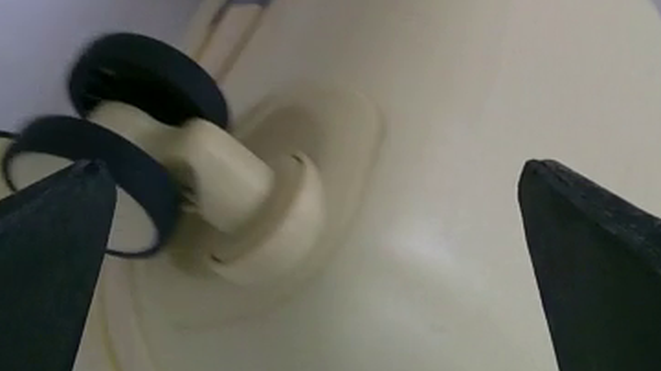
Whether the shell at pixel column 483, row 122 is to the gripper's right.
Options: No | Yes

Yes

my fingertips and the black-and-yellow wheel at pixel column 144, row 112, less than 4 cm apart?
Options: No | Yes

No

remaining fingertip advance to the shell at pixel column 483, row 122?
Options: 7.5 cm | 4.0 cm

7.5 cm

